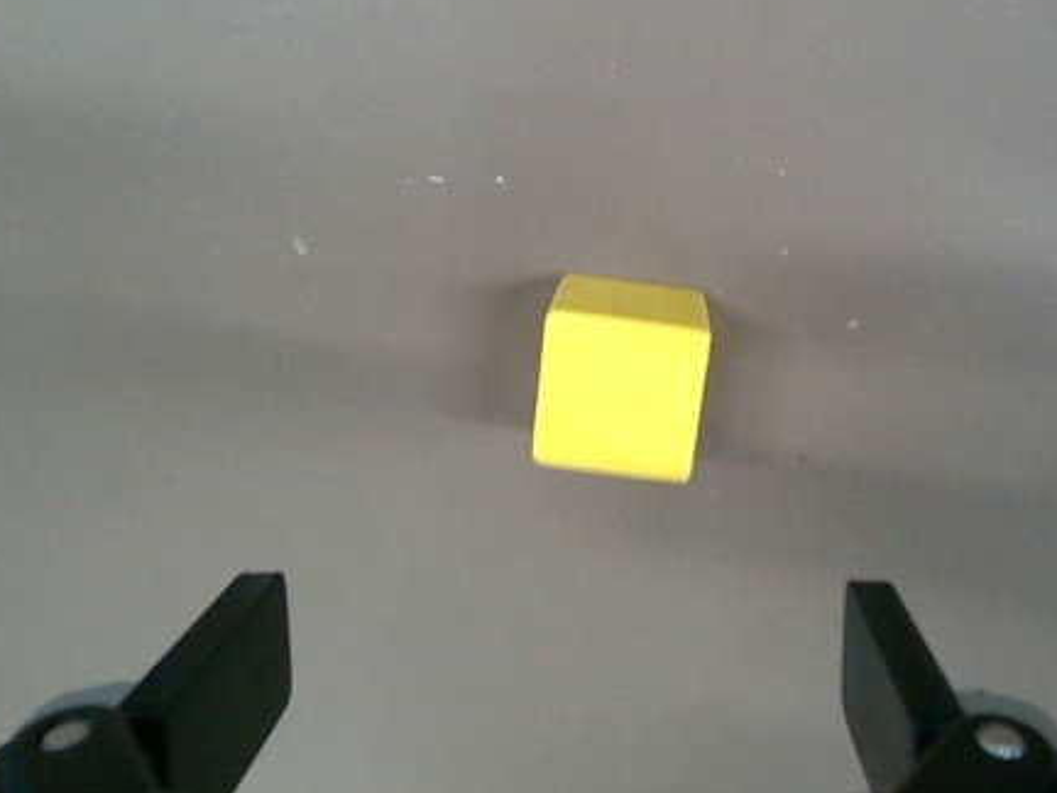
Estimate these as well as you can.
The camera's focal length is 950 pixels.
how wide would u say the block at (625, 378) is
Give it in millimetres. roughly 51 millimetres
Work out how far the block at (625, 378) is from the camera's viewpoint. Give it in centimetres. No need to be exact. Maybe 29 centimetres.
